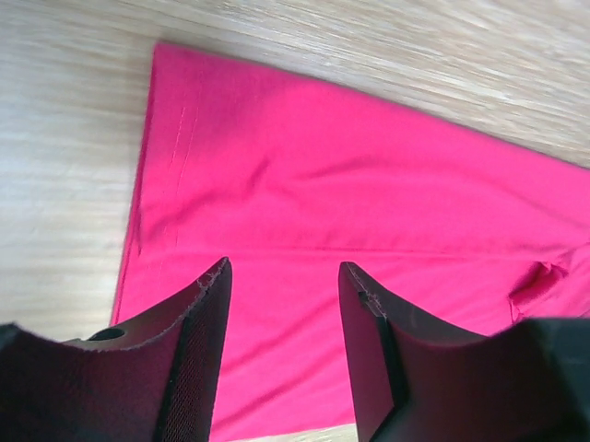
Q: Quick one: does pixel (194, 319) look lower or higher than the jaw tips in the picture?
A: lower
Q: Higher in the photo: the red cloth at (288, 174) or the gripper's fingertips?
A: the red cloth at (288, 174)
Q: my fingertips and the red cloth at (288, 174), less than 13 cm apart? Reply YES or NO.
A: YES
